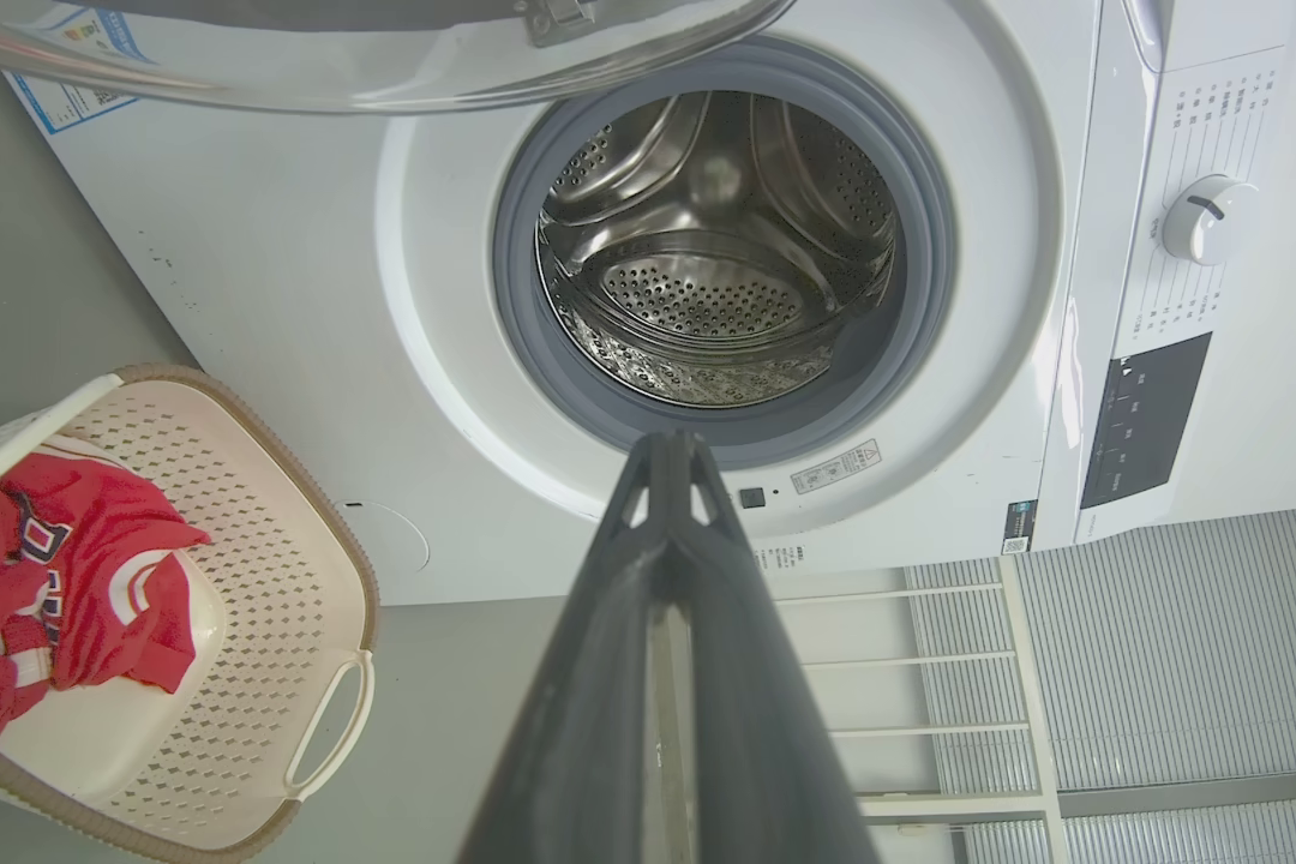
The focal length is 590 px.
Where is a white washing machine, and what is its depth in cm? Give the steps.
Position in the image: (436, 304)
Opposite edges: (158, 304), (1220, 295)
Size in pixels = √((1220 - 158)² + (304 - 295)²) = 1062 px
True size ≈ 84.2 cm
Depth = focal length × true size / size in pixels = 590 × 84.2 / 1062 = 46.8 cm
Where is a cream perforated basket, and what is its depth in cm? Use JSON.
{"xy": [159, 769], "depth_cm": 42.8}
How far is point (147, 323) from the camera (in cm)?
49.7
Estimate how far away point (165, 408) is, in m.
0.40
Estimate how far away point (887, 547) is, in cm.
56.0
